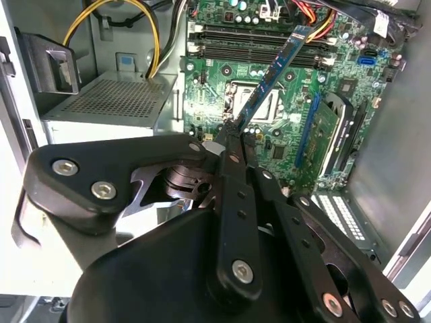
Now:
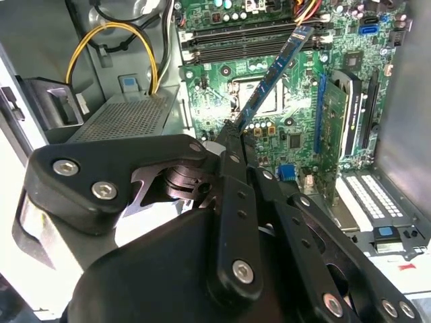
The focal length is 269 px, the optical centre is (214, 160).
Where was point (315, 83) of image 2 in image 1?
[309, 101]
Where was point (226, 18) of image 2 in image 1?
[238, 19]
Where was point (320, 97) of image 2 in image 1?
[310, 115]
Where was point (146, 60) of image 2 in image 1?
[149, 43]
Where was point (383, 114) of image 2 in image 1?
[363, 142]
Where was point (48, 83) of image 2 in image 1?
[48, 43]
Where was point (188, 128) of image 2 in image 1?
[178, 119]
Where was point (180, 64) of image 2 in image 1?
[183, 54]
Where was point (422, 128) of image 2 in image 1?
[397, 161]
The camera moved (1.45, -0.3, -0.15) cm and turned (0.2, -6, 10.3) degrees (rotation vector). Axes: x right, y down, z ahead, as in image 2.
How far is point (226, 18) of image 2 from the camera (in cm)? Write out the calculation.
In image 1: (238, 19)
Lens distortion: small
Corrected for the turn = (238, 19) rotated by (-0.2, 6, -10.3) degrees = (241, 14)
Disparity in x = 241 - 226 = 15 px
Pixels from centre = 241 - 214 = 27 px
Depth = (focal length · move right - pixels from centre · move ahead) / disparity = (269 · 1.45 - 27 · (-0.15)) / 15 = (390.05 - (-4.05)) / 15 = 394.1 / 15 = 26.3 cm
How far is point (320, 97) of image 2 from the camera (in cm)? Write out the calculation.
In image 1: (310, 115)
Lens distortion: small
Corrected for the turn = (310, 115) rotated by (-0.2, 6, -10.3) degrees = (333, 94)
Disparity in x = 333 - 320 = 13 px
Pixels from centre = 333 - 214 = 119 px
Depth = (focal length · move right - pixels from centre · move ahead) / disparity = (269 · 1.45 - 119 · (-0.15)) / 13 = (390.05 - (-17.85)) / 13 = 407.9 / 13 = 31.4 cm
